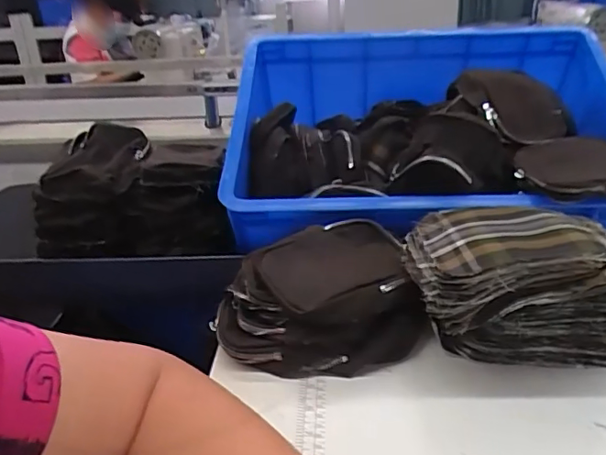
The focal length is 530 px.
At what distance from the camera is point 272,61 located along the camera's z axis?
91.7 centimetres

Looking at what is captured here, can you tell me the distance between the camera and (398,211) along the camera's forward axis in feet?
1.989

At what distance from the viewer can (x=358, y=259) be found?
1.705ft

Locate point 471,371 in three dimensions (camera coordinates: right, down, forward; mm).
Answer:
(144, 123, 448)

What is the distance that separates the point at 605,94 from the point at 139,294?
2.313 feet

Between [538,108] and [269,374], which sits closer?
[269,374]

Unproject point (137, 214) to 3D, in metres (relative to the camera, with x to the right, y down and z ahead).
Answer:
(-0.208, -0.017, 0.684)

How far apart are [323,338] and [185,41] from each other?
1.771 metres

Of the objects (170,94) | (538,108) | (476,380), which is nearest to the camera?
(476,380)

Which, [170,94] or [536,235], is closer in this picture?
[536,235]

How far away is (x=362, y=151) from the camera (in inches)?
28.41

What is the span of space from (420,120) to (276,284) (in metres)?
0.336

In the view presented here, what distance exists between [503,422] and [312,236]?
0.256 metres

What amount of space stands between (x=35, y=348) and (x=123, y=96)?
2.940 feet

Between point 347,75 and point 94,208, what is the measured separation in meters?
0.458

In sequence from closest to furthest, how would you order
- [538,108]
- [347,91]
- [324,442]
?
[324,442] < [538,108] < [347,91]

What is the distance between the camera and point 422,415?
0.405 metres

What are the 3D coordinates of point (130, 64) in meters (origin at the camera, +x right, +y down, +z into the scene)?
(-0.509, -0.482, 1.607)

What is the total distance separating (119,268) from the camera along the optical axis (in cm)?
68.9

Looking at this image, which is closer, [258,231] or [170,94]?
[258,231]

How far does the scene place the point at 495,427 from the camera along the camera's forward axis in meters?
0.390

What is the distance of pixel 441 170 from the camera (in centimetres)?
59.5

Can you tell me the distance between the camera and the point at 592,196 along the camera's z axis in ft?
1.814
